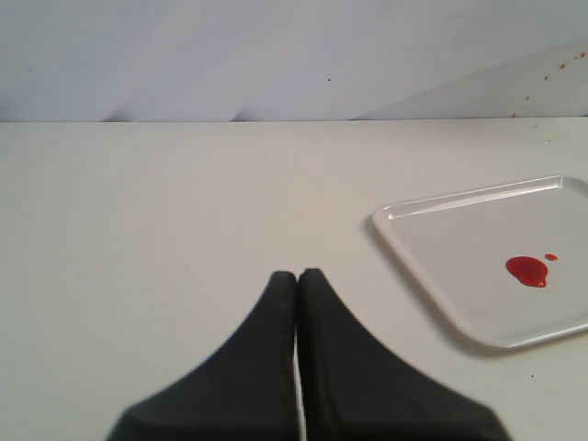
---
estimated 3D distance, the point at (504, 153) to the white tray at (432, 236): 210 mm
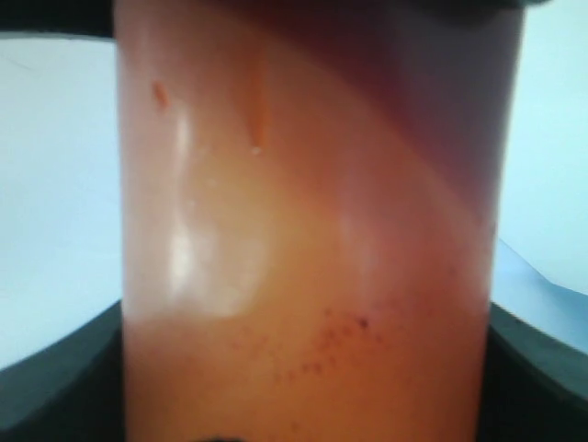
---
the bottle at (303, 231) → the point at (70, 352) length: 43 mm
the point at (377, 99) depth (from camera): 61 mm
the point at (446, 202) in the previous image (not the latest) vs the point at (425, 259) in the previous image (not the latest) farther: the point at (446, 202) in the previous image (not the latest)
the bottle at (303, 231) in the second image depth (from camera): 62 mm
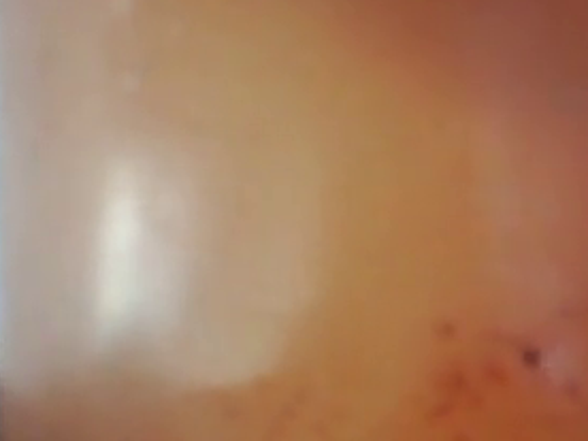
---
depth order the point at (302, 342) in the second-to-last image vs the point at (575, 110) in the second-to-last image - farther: the point at (575, 110) in the second-to-last image
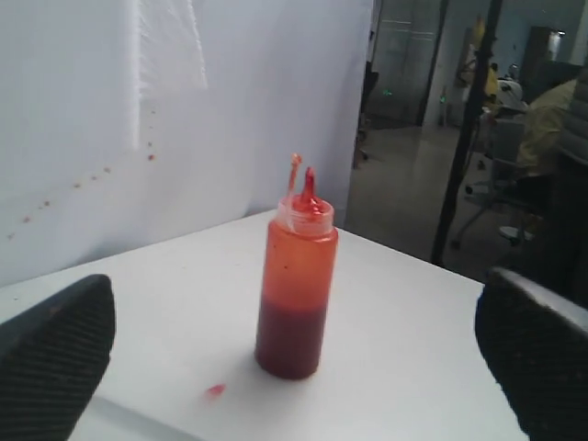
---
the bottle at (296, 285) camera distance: 409 mm
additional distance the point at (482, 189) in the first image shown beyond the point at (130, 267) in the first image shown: 75 mm
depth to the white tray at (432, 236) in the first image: 427 mm
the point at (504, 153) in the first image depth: 564 mm
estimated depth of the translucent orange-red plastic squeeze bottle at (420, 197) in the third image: 64 mm
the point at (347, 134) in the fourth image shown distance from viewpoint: 956 mm
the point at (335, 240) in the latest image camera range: 416 mm
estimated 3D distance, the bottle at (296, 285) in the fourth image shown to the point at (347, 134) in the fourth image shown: 600 mm
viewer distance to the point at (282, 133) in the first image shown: 635 mm
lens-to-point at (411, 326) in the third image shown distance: 66 mm
